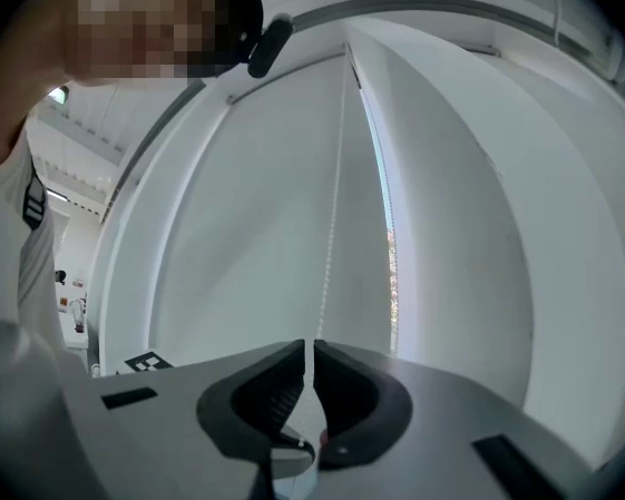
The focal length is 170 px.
Farther one, pixel (260, 294) or pixel (215, 117)? Tell me briefly.

Pixel (215, 117) is deeper.

Along the viewing direction, how far away is pixel (217, 351)? Roughly is fine. Tell me briefly.

Maybe 0.29 meters.

Report the depth value at pixel (244, 344). Roughly is fine. Tell me briefly.

Around 0.28 meters.

What's the range from the camera to pixel (341, 242)? Roughly is fine. Tell me briefly.

Approximately 0.29 meters.

